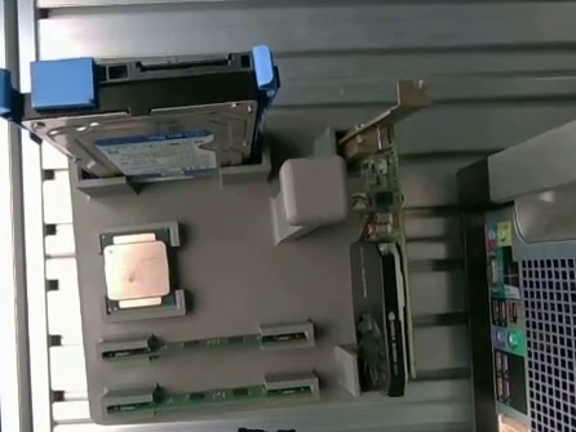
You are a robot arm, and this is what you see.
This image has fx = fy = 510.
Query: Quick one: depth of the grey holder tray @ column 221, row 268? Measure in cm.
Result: 35.6 cm
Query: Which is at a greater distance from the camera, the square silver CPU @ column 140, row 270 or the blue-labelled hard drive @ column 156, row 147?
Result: the square silver CPU
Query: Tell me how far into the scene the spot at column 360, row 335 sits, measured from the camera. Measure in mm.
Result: 331 mm
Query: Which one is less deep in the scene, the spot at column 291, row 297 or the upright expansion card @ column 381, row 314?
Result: the upright expansion card @ column 381, row 314
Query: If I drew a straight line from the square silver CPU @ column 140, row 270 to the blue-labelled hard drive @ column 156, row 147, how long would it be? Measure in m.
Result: 0.104 m
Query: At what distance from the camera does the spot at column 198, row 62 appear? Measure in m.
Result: 0.219 m
